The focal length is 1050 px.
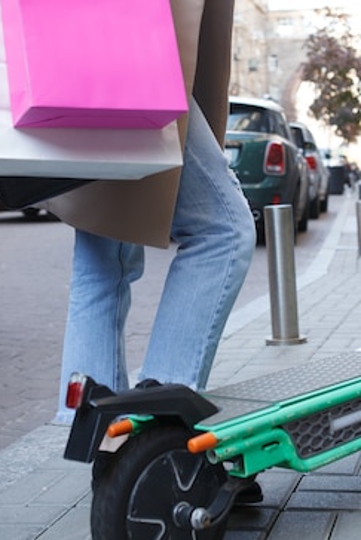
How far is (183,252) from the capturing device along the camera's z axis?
2563mm

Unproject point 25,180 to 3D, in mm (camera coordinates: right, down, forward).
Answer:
(-325, -189, 2217)

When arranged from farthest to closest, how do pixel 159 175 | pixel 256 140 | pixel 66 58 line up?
pixel 256 140
pixel 159 175
pixel 66 58

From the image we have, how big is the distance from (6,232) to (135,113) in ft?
39.7

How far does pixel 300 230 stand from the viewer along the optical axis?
14.3 metres

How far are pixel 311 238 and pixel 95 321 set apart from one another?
11091 mm

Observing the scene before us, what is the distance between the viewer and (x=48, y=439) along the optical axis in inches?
137

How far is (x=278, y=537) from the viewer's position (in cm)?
241

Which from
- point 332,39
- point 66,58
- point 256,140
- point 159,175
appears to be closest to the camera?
point 66,58

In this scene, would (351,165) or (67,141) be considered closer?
(67,141)

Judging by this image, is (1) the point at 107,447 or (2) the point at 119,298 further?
(2) the point at 119,298

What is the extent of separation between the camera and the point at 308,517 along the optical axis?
2533 mm

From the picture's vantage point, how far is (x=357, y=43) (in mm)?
48987

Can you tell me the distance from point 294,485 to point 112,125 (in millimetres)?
1158

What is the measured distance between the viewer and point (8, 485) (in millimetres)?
3000

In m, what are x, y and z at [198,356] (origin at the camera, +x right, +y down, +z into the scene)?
(0.04, 0.21, 2.51)

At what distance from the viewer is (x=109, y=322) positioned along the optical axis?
2.64 m

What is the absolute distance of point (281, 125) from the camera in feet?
39.9

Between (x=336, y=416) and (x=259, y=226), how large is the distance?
1055cm

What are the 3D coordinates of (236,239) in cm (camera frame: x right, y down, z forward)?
(14, -7, 252)

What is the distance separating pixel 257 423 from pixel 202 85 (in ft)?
2.95

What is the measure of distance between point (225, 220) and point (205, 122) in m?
0.24

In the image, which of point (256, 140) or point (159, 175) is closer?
point (159, 175)
